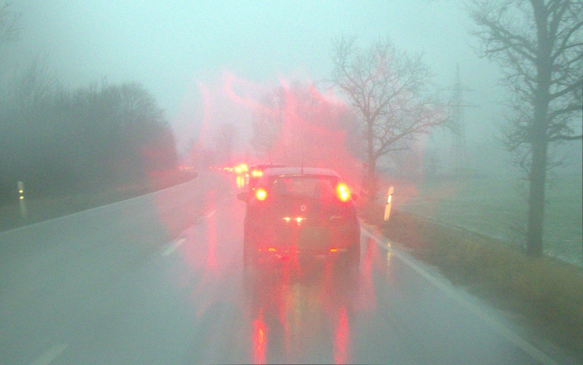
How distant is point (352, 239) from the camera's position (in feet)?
45.2

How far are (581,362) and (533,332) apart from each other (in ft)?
3.49

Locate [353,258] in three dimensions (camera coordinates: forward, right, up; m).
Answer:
(13.79, 0.85, -1.06)

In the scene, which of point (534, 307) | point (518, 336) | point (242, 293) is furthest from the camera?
point (242, 293)

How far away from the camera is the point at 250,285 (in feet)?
45.0

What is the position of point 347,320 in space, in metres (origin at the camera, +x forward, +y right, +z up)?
(13.76, 0.76, -1.85)

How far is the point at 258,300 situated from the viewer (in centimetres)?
1376

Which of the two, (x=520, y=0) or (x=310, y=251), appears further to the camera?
(x=520, y=0)

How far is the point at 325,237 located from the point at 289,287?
2.68ft

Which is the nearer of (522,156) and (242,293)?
(242,293)

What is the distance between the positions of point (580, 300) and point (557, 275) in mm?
1204

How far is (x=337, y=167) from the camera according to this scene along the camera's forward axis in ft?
45.1

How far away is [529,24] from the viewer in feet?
89.6

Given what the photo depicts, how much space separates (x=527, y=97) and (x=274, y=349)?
15710mm

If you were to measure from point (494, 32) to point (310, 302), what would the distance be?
1554 cm

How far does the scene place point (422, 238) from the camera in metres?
21.7

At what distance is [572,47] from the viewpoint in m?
26.0

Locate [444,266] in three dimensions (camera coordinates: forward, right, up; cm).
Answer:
(1561, 232, -131)

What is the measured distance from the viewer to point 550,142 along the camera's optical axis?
1058 inches

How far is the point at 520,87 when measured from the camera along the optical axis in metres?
27.5

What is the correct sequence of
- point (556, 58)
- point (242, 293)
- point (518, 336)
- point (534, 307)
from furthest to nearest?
point (556, 58) > point (242, 293) > point (534, 307) > point (518, 336)

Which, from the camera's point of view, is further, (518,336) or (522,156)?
(522,156)

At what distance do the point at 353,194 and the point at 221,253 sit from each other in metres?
1.96
